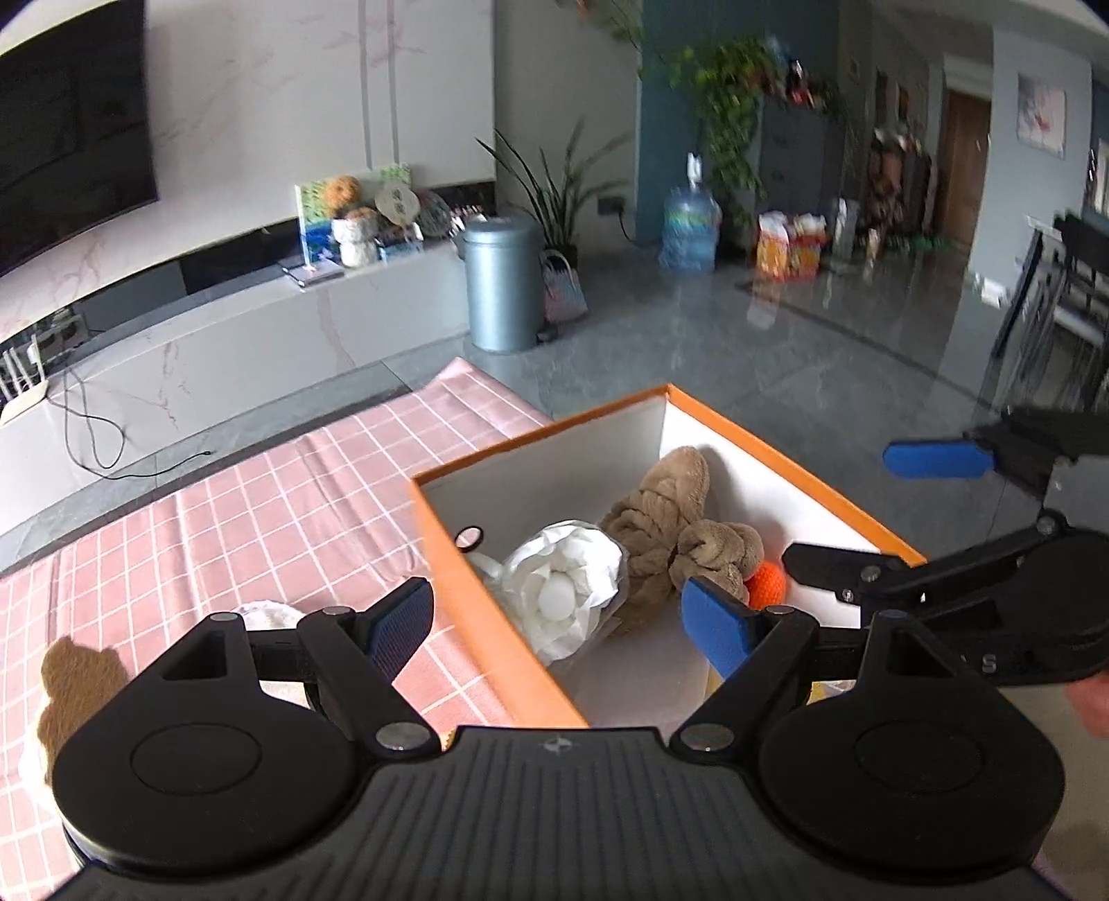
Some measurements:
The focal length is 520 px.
Q1. Which vertical rule-of-thirds line is the orange ball nearer to: left or right?
A1. right

Q2. With the camera held level facing south, which way from centre lies the orange ball, east or west?
A2. west

